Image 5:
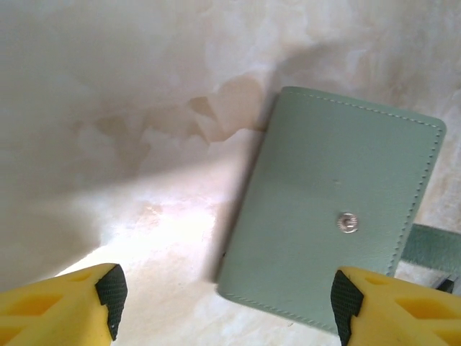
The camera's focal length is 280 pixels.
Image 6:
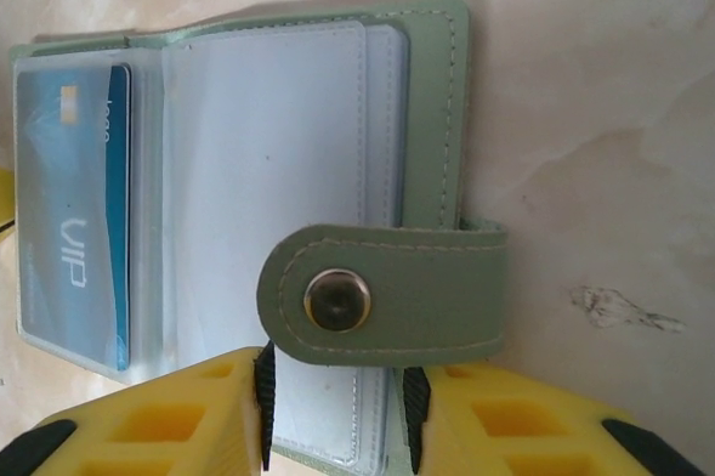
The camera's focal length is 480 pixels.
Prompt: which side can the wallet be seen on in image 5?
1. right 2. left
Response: 1

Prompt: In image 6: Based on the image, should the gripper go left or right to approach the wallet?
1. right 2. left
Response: 2

